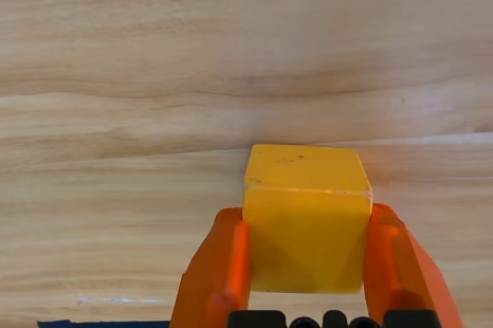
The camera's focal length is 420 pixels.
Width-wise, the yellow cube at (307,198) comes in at 3.9 centimeters.
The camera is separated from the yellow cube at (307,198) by 12.8 centimeters.
